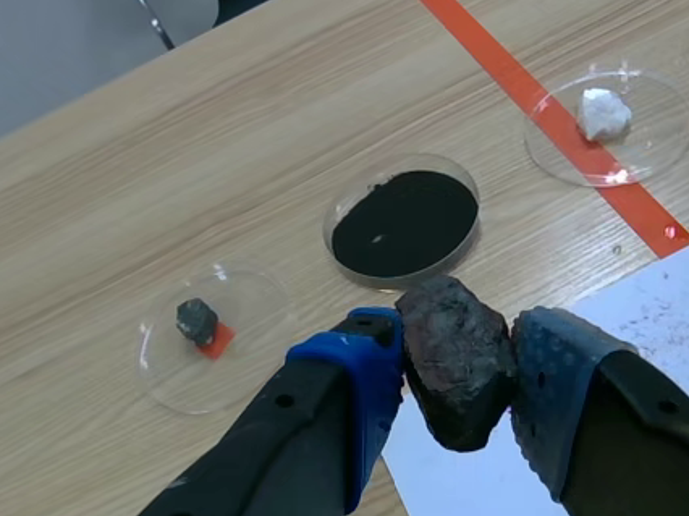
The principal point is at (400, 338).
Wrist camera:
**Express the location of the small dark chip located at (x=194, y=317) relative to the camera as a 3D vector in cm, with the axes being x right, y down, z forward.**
[-10.9, -1.1, 33.7]

